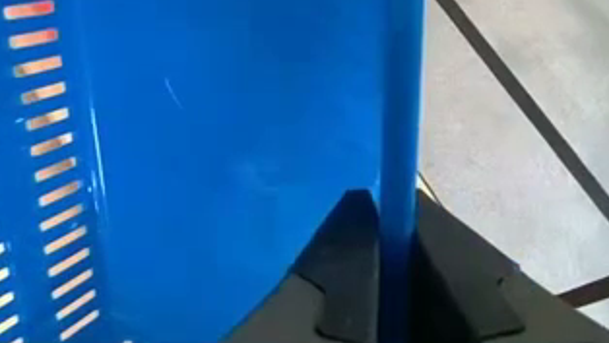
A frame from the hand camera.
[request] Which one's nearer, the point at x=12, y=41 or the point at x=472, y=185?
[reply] the point at x=12, y=41
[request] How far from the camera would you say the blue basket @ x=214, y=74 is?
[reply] approximately 16.3 cm
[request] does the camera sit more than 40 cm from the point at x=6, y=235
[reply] no
